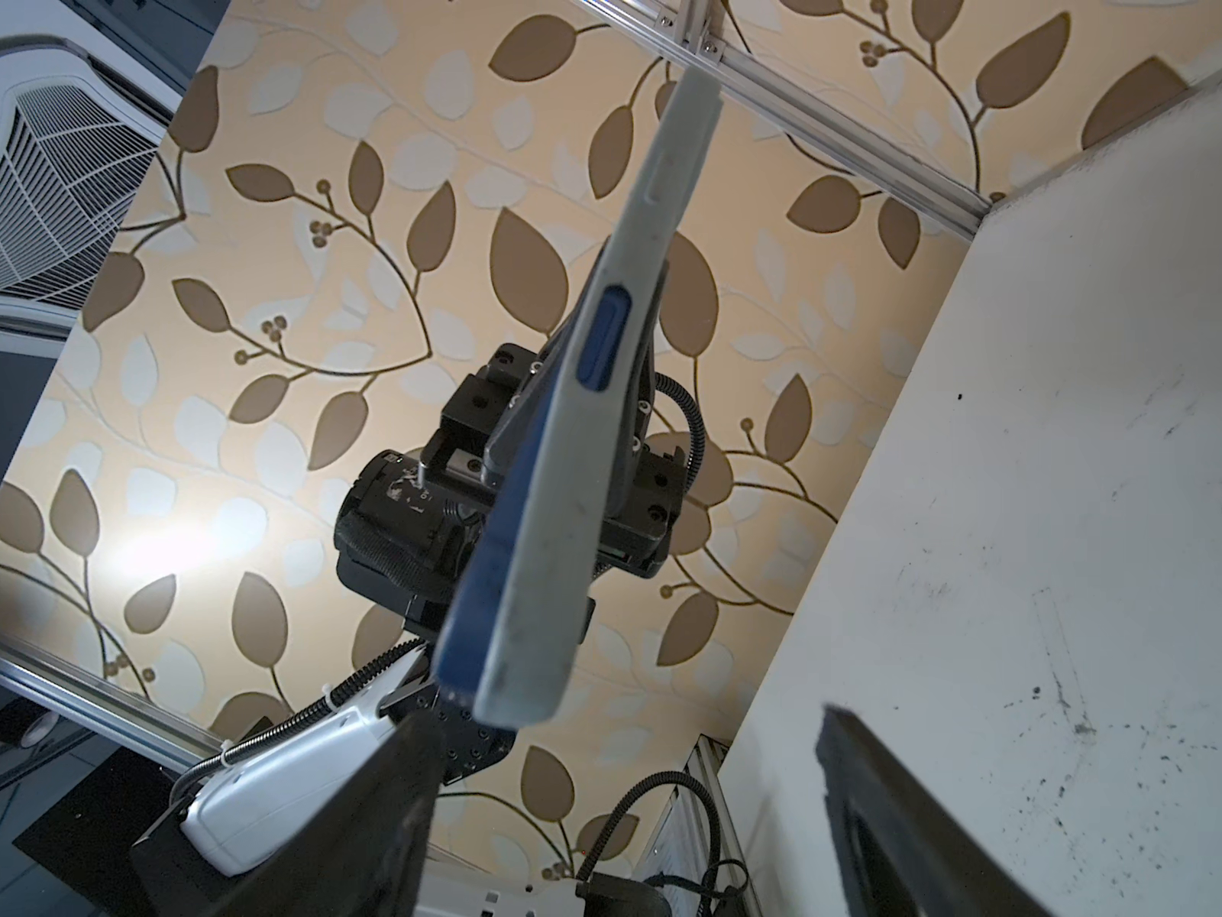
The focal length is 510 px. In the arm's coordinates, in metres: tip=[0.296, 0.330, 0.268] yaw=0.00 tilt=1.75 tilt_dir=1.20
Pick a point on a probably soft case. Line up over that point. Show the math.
Probably soft case: at (552, 556)
Spot straight below the gripper: right of the image
Offset right in the image ≈ 0.029 m (measured parallel to the ground, though from here the point appears left of the landing spot)
Offset up in the image ≈ -0.022 m
Image right, in the arm's axes = (cos(yaw), sin(yaw)) = (cos(0.00), sin(0.00)) = (1.000, 0.000)
Image up, in the arm's axes = (-sin(yaw), cos(yaw)) = (0.000, 1.000)
Move = offset right × image right + offset up × image up = 0.029 × (1.000, 0.000) + (-0.022) × (0.000, 1.000) = (0.029, -0.022) m
Target = tip + move = (0.296, 0.330) + (0.029, -0.022) = (0.325, 0.308) m
Distance to move = √(0.029² + (-0.022)²) = 0.036 m
Lined up before the move (within 0.02 m)? 0.036 ≥ 0.02, so no
